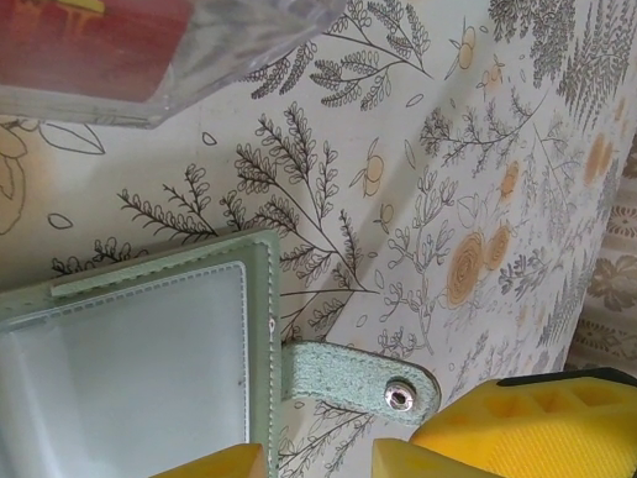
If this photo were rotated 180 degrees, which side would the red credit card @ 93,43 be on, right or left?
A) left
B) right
B)
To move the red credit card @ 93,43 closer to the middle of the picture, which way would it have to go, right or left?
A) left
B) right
B)
